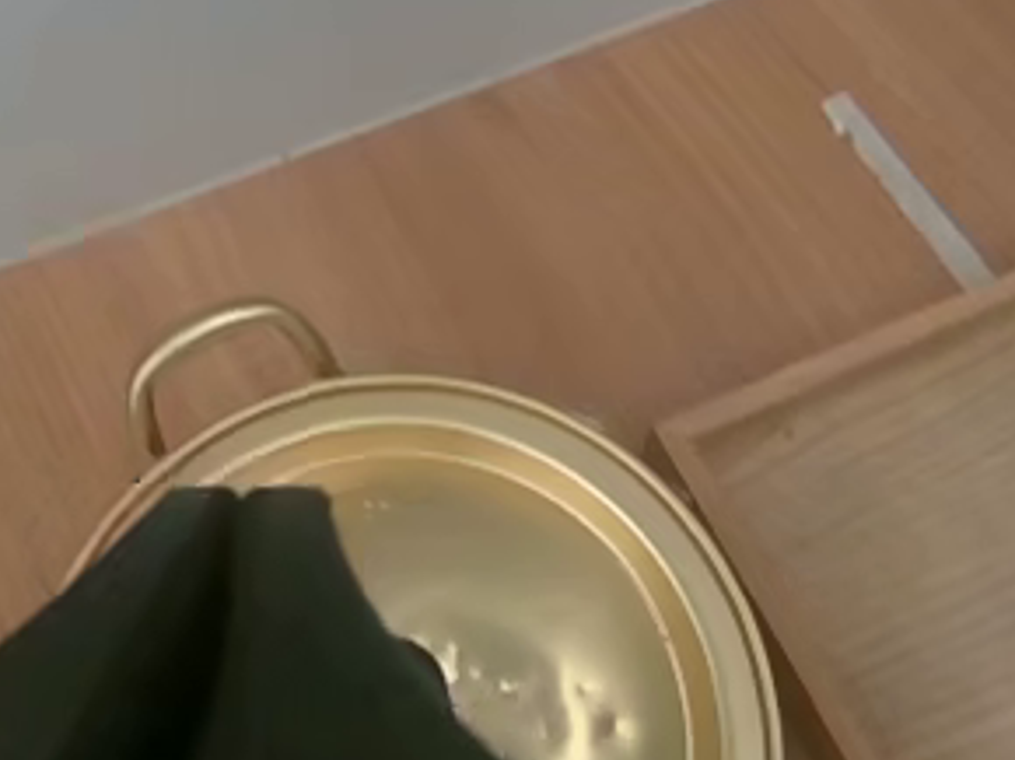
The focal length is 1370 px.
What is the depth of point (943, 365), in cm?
41.8
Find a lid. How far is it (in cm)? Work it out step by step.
Location: (558, 604)
Edges: (128, 391), (782, 749)
Apparent size = √((782 - 128)² + (749 - 391)²) = 746 px
Physical size ≈ 17.3 cm
Distance = focal length · physical size / apparent size = 1370 · 17.3 / 746 = 31.8 cm
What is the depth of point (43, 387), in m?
0.437
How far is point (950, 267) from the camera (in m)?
0.448
